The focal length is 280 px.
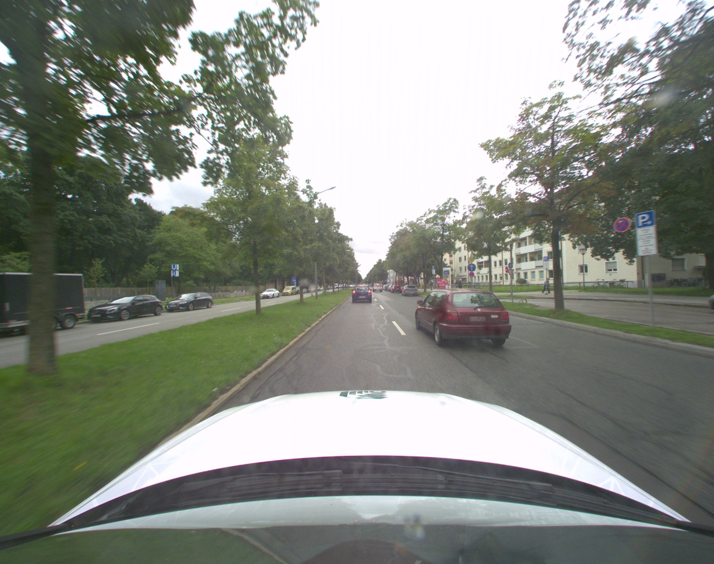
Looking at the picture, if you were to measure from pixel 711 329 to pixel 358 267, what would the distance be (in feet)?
174

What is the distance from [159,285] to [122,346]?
1009 inches

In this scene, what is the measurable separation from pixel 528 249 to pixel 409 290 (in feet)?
93.0

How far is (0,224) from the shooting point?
33.5 m

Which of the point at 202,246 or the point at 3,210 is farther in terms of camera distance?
the point at 202,246

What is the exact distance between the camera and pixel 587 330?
905 cm

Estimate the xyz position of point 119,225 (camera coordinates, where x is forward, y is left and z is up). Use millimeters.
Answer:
(38714, 32205, 7528)

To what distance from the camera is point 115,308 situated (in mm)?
16292

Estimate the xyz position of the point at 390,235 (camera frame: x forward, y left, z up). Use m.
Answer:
(55.40, -6.55, 8.90)

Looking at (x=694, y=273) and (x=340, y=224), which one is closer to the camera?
(x=340, y=224)

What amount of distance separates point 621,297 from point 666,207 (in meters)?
6.21

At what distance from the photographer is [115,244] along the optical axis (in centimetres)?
3836

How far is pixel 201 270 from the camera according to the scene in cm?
4894

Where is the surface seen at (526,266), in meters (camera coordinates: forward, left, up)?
(50.84, -30.42, 2.74)

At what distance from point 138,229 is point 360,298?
44511 mm

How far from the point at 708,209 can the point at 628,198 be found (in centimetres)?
438

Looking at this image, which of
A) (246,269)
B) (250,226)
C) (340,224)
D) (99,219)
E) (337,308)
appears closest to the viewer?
(250,226)

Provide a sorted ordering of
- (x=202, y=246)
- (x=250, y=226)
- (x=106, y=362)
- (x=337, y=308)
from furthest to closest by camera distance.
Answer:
(x=202, y=246), (x=337, y=308), (x=250, y=226), (x=106, y=362)

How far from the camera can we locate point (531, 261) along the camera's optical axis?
49.5 meters

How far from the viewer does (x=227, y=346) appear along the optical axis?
6200 millimetres

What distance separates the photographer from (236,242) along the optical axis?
33.9 ft

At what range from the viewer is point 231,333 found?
7919 millimetres
